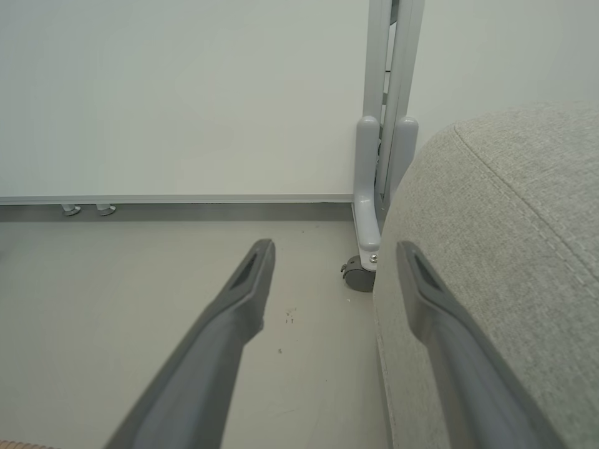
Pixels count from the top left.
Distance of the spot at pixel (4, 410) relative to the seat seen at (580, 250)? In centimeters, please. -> 60.7
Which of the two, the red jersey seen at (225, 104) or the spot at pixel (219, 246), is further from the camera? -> No red jersey visible.
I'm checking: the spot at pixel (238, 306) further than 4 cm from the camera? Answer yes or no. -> Yes.
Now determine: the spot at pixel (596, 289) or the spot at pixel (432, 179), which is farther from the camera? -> spot at pixel (432, 179)
